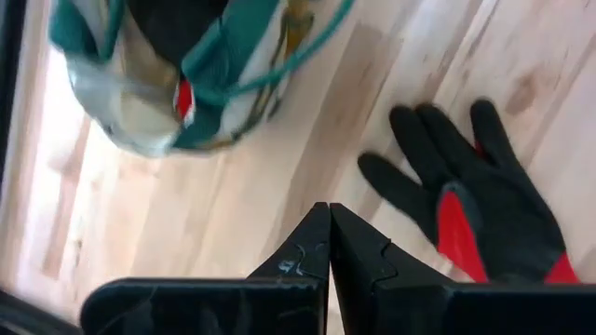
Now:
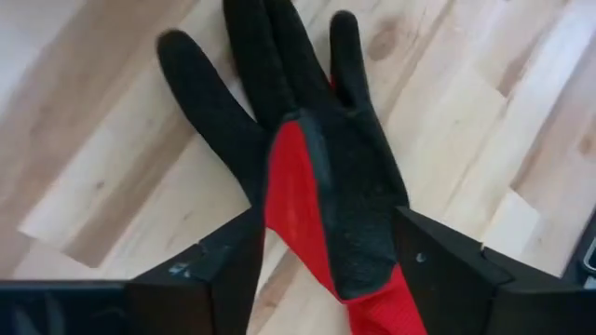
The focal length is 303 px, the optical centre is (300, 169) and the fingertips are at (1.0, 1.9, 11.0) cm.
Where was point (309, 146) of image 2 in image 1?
[463, 205]
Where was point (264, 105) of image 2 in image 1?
[427, 178]
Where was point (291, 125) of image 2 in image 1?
[448, 192]
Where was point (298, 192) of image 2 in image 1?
[459, 232]
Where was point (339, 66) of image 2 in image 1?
[481, 137]
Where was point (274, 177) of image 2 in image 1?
[441, 224]
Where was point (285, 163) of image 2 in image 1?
[448, 216]
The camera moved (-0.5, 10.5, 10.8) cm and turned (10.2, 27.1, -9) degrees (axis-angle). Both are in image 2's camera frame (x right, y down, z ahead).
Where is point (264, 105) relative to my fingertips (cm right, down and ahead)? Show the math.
Match in image 1: (427, 178)
Lens distortion: small
With the camera's turn undone = (427, 178) rotated by (-10.2, -27.1, 9) degrees = (271, 239)
Shift in y = 239 − 105 = 134 px
Pixels from centre = 239 − 169 = 70 px
Depth = (focal length × move down − pixels from centre × move ahead) / shift = (303 × 10.5 − 70 × 10.8) / 134 = (3181.5 − 756) / 134 = 2425.5 / 134 = 18.1 cm
Right of the camera = (x − centre x) × depth / focal length = (264 − 300) × 18.1 / 303 = -2.2 cm
Down from the camera = (y − centre y) × depth / focal length = (105 − 169) × 18.1 / 303 = -3.8 cm
From the fingertips = (right, down, depth) − fingertips = (-2.2, -3.8, 18.1) − (1.0, 1.9, 11.0) = (-3.2, -5.7, 7.1) cm
Between the fingers? no
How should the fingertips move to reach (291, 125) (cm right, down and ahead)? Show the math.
Match in image 1: (448, 192)
Lens distortion: small
With the camera's turn undone = (448, 192) rotated by (-10.2, -27.1, 9) degrees = (288, 254)
Shift in y = 254 − 125 = 129 px
Pixels from centre = 254 − 169 = 85 px
Depth = (focal length × move down − pixels from centre × move ahead) / shift = (303 × 10.5 − 85 × 10.8) / 129 = (3181.5 − 918) / 129 = 2263.5 / 129 = 17.5 cm
Right of the camera = (x − centre x) × depth / focal length = (291 − 300) × 17.5 / 303 = -0.5 cm
Down from the camera = (y − centre y) × depth / focal length = (125 − 169) × 17.5 / 303 = -2.5 cm
From the fingertips = (right, down, depth) − fingertips = (-0.5, -2.5, 17.5) − (1.0, 1.9, 11.0) = (-1.5, -4.4, 6.5) cm
Between the fingers? no
